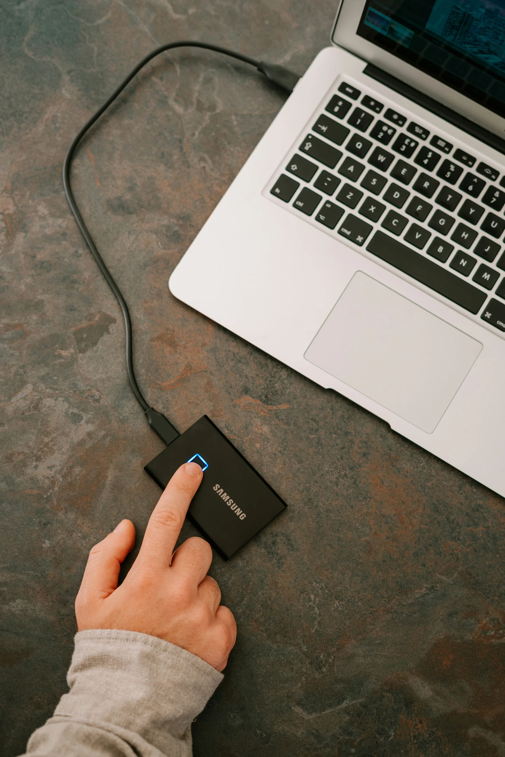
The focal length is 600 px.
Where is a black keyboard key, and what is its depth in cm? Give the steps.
Location: (427, 272)
Opposite edges: (371, 238), (481, 305)
Span in pixels = sqrt((481 - 371)^2 + (305 - 238)^2) = 129 px
True span ≈ 8.7 cm
Distance from the camera = focal length * true span / span in pixels = 600 * 8.7 / 129 = 40.5 cm
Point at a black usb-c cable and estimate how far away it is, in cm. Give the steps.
Location: (272, 76)
Opposite edges: (148, 422), (190, 40)
Span in pixels = sqrt((190 - 148)^2 + (422 - 40)^2) = 384 px
True span ≈ 27.8 cm
Distance from the camera = focal length * true span / span in pixels = 600 * 27.8 / 384 = 43.4 cm
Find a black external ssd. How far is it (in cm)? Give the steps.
Location: (219, 487)
Opposite edges: (181, 434), (254, 535)
Span in pixels = sqrt((254 - 181)^2 + (535 - 434)^2) = 125 px
True span ≈ 8.4 cm
Distance from the camera = focal length * true span / span in pixels = 600 * 8.4 / 125 = 40.3 cm
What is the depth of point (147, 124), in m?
0.452
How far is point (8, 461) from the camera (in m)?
0.415
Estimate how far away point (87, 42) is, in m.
0.457
